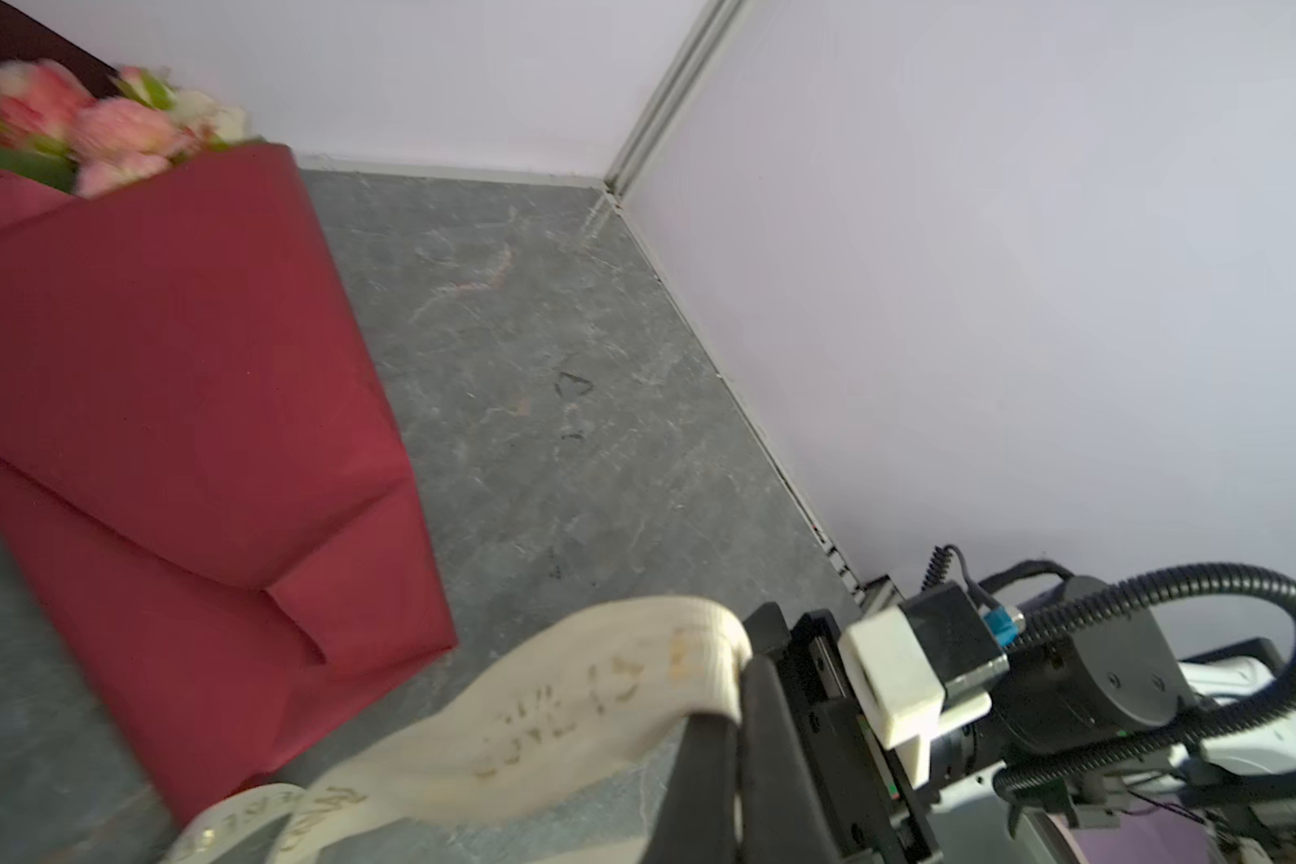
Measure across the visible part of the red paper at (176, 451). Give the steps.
Physical span ≈ 36.9 cm
Endpoints: (79, 201), (295, 755)
Span in the image = √((295 - 79)² + (755 - 201)²) = 595 px
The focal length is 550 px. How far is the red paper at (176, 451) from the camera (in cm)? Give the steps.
Distance = focal length · physical span / span in the image = 550 · 36.9 / 595 = 34.1 cm
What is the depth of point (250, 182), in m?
0.443
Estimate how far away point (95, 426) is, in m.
0.331
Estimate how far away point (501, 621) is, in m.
0.454
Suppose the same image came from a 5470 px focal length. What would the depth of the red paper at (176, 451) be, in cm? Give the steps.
Distance = focal length · physical span / span in the image = 5470 · 36.9 / 595 = 339.2 cm
